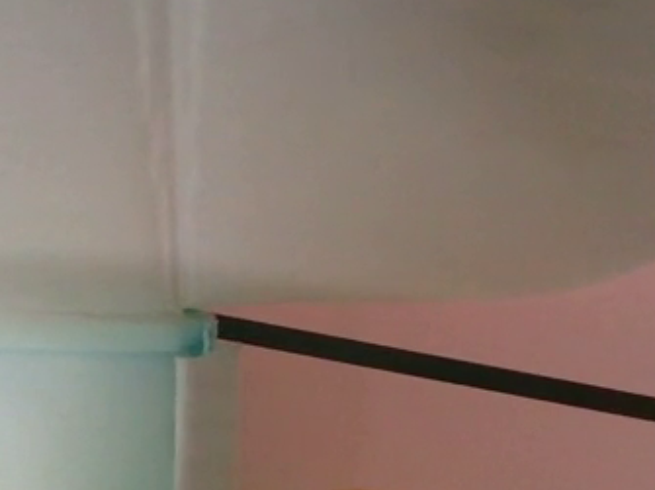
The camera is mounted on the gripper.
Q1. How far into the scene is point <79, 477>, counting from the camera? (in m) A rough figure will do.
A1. 0.12 m

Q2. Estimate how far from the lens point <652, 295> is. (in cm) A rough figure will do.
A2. 14 cm

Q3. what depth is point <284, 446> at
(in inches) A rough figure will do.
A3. 5 in

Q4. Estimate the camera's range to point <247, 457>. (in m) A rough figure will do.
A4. 0.12 m

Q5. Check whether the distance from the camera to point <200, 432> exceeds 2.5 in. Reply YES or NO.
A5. YES

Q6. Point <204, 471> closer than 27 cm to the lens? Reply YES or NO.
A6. YES

